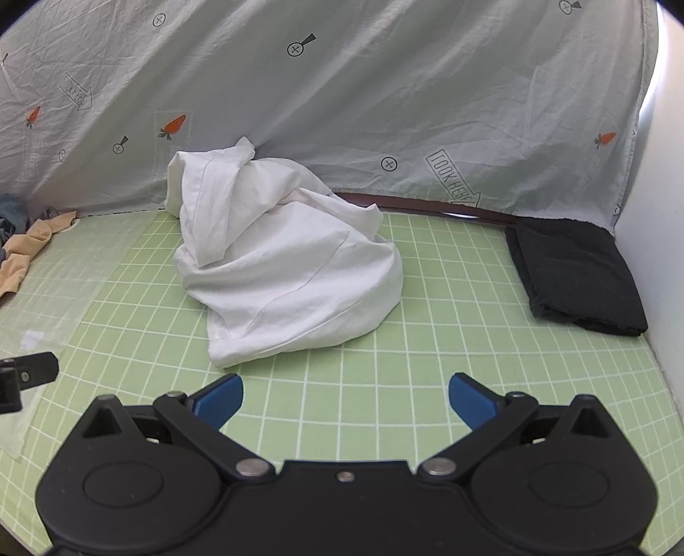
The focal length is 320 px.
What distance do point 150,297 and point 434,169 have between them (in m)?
0.52

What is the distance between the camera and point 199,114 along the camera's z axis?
1.593 ft

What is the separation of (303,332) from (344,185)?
34.2cm

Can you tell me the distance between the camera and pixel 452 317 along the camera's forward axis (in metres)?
0.42

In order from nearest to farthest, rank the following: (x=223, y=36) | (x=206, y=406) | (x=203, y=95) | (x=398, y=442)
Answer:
(x=206, y=406) < (x=398, y=442) < (x=223, y=36) < (x=203, y=95)

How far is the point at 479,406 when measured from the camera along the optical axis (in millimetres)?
98

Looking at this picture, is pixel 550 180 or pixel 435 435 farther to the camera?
pixel 550 180

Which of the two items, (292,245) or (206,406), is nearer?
(206,406)

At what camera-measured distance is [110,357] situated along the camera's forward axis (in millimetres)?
340

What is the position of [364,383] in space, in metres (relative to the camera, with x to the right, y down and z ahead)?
(0.018, 0.093, 0.345)

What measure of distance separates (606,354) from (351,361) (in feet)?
1.32

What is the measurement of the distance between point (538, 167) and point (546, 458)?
0.58m

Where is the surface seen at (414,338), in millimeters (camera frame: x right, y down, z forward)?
(82, 49, 393)

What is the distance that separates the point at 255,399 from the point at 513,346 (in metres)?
0.33

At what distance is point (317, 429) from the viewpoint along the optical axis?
0.996 ft

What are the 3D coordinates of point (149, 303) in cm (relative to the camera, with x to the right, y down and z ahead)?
(-29.6, 0.6, 41.4)

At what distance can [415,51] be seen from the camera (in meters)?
0.40

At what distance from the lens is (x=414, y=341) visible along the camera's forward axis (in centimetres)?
39.0

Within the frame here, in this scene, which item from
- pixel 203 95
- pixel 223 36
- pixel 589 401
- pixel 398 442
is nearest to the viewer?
pixel 589 401

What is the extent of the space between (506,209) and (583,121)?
0.794ft

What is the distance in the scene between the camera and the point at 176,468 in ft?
0.17

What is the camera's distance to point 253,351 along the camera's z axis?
33.6 centimetres

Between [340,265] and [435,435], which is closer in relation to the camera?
[435,435]
